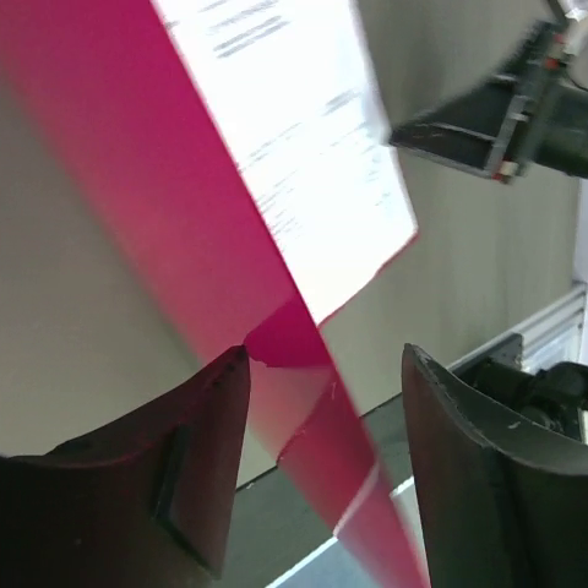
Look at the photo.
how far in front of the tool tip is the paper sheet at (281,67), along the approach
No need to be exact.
approx. 0.26 m
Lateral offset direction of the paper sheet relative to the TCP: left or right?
left
